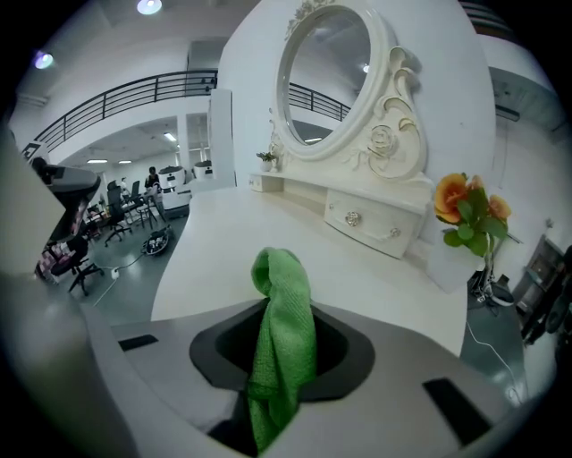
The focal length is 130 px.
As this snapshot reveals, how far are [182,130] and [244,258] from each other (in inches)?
157.34

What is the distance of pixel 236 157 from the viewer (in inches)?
56.12

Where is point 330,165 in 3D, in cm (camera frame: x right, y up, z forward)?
(12.9, 20.0, 36.4)

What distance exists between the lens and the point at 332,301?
0.123 m

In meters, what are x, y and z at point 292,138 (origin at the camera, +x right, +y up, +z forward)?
(0.024, 0.385, 0.482)

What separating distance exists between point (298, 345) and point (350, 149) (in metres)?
0.393

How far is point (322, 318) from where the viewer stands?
75mm

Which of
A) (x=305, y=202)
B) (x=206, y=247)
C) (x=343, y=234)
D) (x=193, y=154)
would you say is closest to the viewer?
(x=206, y=247)

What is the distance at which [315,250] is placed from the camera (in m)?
0.201

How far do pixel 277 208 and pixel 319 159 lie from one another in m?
0.210

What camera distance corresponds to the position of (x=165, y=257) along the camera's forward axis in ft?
4.227

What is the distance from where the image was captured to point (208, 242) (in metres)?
0.212

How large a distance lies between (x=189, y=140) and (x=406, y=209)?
4046 millimetres

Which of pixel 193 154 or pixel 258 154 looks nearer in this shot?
pixel 258 154

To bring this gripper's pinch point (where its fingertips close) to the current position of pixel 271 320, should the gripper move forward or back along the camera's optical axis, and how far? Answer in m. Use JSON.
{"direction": "back", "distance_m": 0.025}

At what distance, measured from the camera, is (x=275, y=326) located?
0.256 feet

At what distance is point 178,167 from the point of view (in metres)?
2.178

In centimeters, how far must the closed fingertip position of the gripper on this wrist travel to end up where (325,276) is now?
7.0

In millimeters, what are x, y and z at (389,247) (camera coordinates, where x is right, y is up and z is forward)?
(156, -22, 176)

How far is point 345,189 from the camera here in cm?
20.2

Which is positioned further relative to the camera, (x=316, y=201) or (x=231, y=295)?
(x=316, y=201)

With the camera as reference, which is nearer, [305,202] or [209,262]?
[209,262]

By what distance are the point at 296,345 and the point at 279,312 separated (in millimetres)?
24

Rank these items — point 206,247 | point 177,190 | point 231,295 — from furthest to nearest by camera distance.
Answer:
1. point 177,190
2. point 206,247
3. point 231,295

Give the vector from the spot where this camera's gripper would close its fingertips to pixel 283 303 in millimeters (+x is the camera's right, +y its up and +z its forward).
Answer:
(5, 5, -22)

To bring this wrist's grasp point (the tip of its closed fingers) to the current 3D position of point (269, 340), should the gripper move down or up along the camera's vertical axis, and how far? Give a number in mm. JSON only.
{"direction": "down", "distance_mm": 18}

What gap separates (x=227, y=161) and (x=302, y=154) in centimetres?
146.8
